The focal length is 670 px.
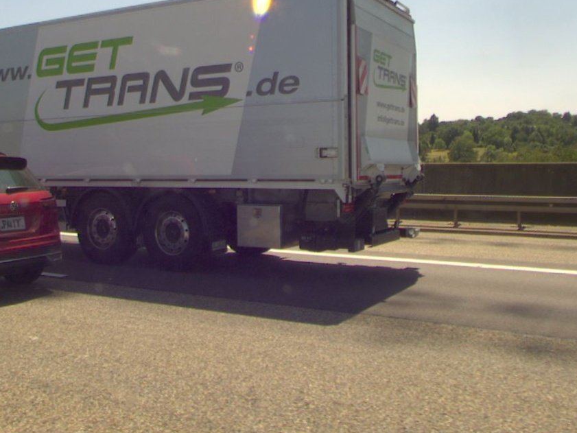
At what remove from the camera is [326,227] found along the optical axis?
8.59 m

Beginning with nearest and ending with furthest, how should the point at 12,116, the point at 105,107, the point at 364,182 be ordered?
1. the point at 364,182
2. the point at 105,107
3. the point at 12,116

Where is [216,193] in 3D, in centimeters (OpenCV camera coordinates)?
(-103, -31, 951)

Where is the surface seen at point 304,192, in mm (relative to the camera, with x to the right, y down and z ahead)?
(198, -296, 8553)

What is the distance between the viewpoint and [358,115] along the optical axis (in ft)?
26.6

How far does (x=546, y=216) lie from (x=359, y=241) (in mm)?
8451

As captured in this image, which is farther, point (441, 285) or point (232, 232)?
point (232, 232)

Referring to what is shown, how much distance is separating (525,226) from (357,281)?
7326 mm

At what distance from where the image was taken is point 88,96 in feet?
32.4

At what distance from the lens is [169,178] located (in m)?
9.15

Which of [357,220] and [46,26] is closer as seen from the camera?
[357,220]

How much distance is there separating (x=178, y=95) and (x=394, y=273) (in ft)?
12.5

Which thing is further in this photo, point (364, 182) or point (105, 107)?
point (105, 107)

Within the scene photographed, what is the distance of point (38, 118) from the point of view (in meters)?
10.3

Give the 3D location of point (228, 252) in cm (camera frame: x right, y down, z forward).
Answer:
(-102, 58, 1140)

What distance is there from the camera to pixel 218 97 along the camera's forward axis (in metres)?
8.74

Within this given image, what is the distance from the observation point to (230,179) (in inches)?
343

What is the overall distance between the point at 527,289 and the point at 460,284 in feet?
2.53

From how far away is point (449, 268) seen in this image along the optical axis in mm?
10045

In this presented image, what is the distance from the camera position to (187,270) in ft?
30.9

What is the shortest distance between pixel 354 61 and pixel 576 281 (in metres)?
4.09

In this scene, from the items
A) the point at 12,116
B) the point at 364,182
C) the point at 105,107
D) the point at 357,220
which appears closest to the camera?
the point at 364,182

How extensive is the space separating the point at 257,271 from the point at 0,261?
362 cm
